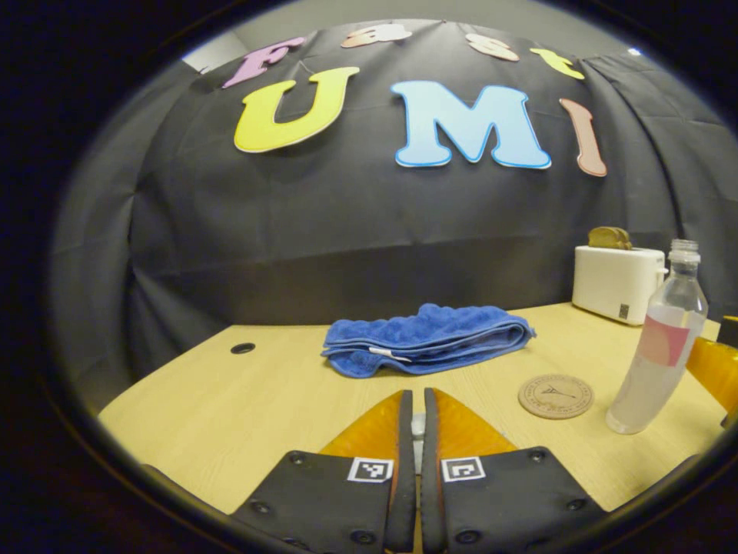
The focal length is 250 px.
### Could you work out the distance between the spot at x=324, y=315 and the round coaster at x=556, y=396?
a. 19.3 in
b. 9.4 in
a.

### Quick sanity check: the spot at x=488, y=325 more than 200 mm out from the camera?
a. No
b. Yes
b.

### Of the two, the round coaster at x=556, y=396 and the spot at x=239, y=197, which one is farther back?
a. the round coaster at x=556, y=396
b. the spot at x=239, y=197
b.

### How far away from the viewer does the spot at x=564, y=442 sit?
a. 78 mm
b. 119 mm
b.

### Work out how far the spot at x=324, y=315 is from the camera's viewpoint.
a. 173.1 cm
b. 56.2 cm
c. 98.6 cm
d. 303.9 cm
b.

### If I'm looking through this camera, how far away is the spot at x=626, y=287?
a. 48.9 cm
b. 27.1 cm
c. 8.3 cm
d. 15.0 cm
b.

